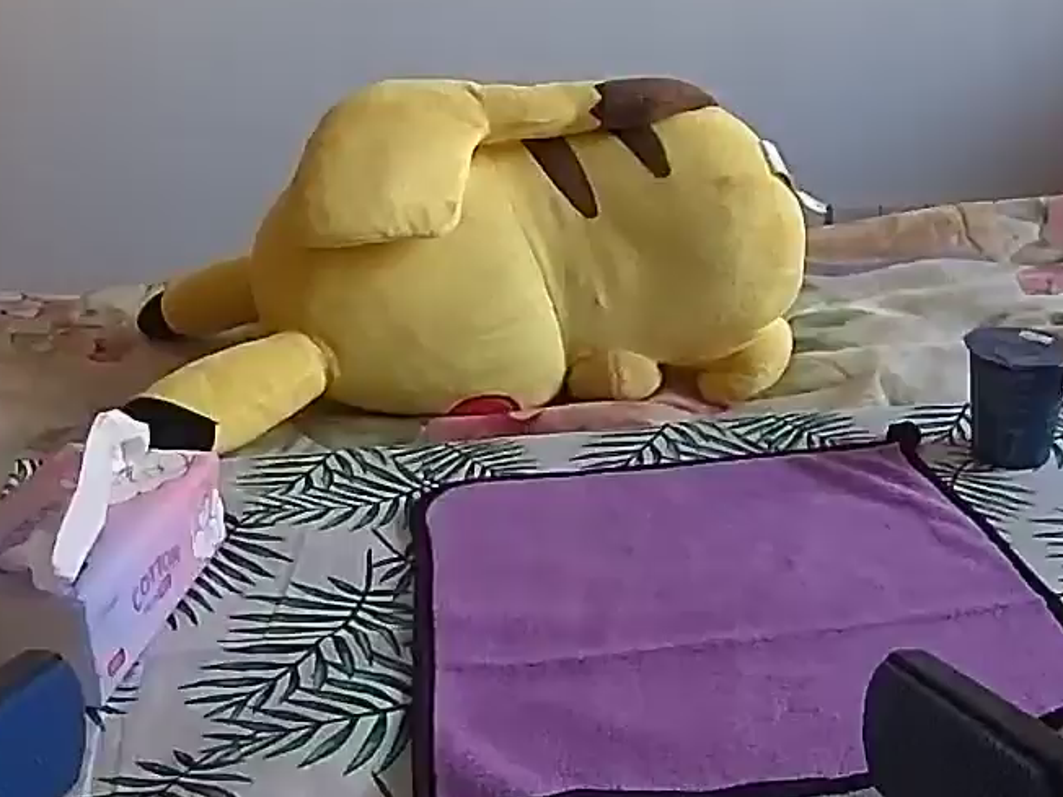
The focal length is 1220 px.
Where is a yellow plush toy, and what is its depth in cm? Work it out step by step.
Pixel: (520, 273)
Opposite edges: (250, 246), (806, 246)
Apparent span = 806 - 250 = 556 px
True span ≈ 37.2 cm
Distance from the camera = focal length · true span / apparent span = 1220 · 37.2 / 556 = 81.6 cm
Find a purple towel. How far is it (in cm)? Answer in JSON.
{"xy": [716, 625], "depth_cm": 49.7}
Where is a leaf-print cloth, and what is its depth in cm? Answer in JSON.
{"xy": [277, 607], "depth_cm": 54.0}
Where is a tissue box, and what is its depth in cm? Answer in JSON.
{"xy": [110, 554], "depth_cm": 48.3}
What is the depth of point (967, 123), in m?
1.765
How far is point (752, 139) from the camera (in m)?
0.815
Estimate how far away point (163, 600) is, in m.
0.522
